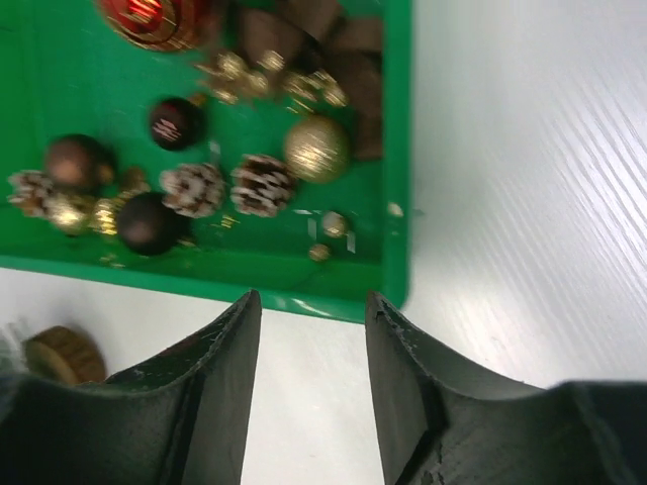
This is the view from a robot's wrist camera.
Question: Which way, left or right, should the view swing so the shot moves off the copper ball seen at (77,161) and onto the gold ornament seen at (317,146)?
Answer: Right.

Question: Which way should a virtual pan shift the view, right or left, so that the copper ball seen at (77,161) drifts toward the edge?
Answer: Right.

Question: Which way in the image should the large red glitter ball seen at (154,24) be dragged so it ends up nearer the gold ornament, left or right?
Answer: Right.

